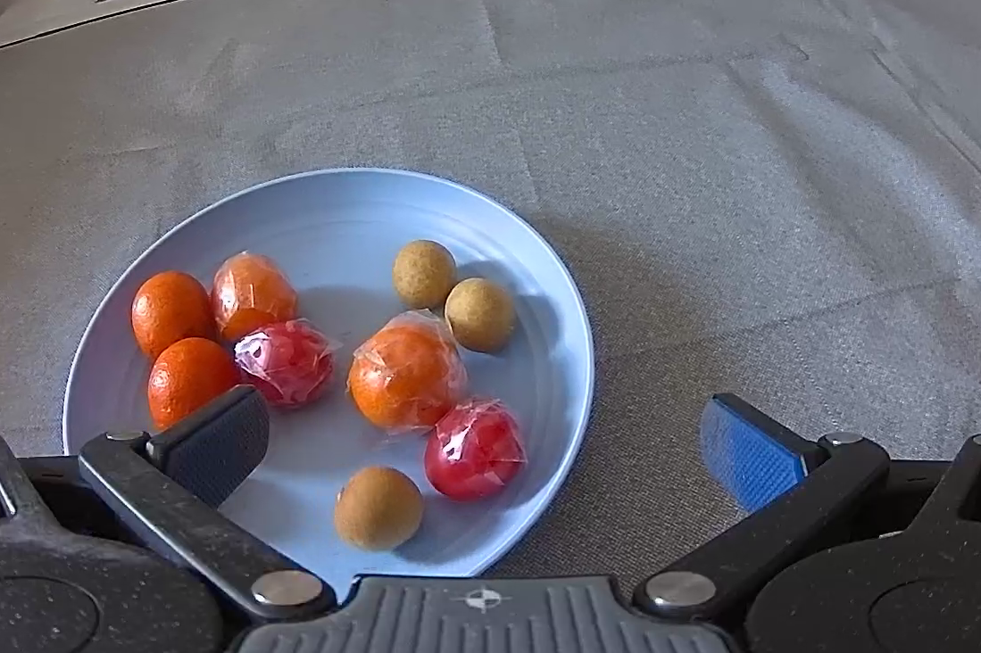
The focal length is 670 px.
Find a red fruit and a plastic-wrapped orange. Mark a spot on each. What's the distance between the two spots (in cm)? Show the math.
Red fruit: pixel (474, 455), depth ≈ 19.8 cm
Plastic-wrapped orange: pixel (410, 374), depth ≈ 21.0 cm
Gap in the image plane ≈ 3.1 cm
Depth gap = 21.0 − 19.8 = 1.2 cm
Distance = √(gap in the image plane² + depth gap²) = √(3.1² + 1.2²) = 3.3 cm
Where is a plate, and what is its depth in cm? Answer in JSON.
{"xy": [336, 229], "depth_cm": 29.3}
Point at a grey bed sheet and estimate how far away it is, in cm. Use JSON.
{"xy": [885, 185], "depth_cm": 30.7}
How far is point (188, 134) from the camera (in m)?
0.372
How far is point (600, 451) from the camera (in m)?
0.222
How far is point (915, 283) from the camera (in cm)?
26.1
